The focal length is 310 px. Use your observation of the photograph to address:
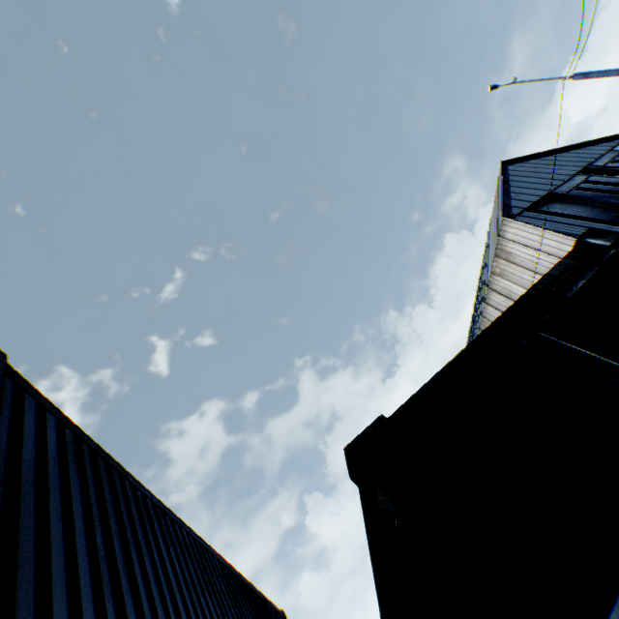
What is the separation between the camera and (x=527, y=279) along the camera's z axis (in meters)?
20.9

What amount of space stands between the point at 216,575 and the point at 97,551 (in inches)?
150

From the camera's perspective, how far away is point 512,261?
21406mm

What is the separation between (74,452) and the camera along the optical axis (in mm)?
3203

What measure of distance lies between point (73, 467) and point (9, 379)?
1.02m

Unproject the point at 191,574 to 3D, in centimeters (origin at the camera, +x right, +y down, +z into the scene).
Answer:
(-166, 370, 433)

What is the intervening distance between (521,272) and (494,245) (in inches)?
127

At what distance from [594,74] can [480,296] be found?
21.5 meters

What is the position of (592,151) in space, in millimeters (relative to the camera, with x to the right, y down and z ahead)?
(26065, -14570, 28516)

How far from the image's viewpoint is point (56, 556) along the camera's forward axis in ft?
6.94

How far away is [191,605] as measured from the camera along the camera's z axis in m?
3.69

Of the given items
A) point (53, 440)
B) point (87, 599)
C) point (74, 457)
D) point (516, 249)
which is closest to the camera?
point (87, 599)

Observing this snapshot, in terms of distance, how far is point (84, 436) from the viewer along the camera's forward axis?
360cm

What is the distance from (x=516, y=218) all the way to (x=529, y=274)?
3915 millimetres

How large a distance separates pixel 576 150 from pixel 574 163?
170 inches

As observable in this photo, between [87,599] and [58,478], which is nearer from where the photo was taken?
[87,599]

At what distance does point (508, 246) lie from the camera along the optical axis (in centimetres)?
2122

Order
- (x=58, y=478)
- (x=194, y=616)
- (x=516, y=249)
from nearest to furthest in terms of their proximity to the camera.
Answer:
(x=58, y=478), (x=194, y=616), (x=516, y=249)

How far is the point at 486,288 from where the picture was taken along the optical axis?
24172 millimetres

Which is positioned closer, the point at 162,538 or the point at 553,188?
the point at 162,538

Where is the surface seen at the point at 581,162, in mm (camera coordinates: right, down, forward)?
(23532, -12664, 26750)

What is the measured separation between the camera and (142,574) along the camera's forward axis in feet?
10.2

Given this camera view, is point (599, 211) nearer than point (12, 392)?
No
